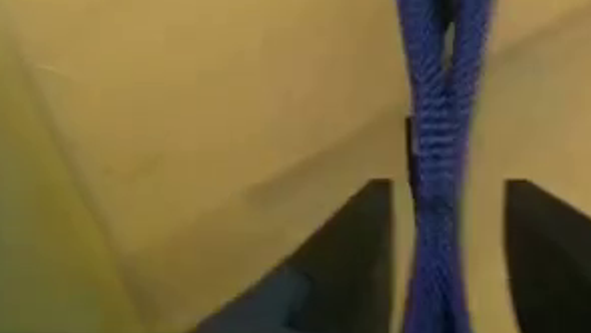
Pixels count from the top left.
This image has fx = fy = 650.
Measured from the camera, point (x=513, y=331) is 6.8 in away.
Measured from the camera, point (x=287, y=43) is 6.8 in away.
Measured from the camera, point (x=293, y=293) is 2.8 in away.
